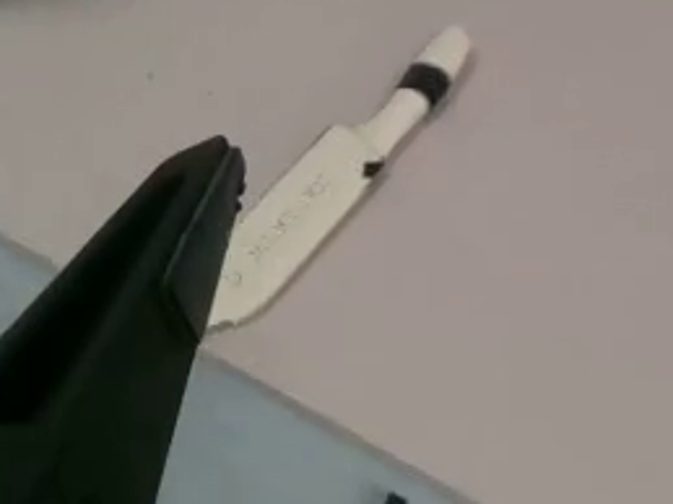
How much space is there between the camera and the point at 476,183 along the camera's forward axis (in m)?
0.449

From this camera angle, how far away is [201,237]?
0.346 feet

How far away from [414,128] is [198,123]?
0.117 m

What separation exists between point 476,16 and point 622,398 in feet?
0.846

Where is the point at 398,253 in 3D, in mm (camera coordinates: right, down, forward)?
(32, 1, 429)

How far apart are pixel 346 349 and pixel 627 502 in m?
0.143

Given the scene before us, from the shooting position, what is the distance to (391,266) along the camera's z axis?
1.395ft

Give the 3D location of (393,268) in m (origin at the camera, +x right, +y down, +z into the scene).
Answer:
(0.029, 0.009, 0.424)

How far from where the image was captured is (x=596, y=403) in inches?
15.00

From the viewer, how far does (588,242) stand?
42.5 centimetres

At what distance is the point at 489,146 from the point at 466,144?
0.51 inches

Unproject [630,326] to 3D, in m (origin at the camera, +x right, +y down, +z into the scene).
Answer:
(0.143, 0.037, 0.399)

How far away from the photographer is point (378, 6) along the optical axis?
52.2 centimetres

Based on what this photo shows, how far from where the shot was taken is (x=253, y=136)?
472 mm

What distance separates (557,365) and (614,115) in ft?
0.534

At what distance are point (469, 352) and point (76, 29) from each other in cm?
30.3

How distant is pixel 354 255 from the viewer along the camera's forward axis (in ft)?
1.409

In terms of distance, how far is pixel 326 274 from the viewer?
1.395 feet
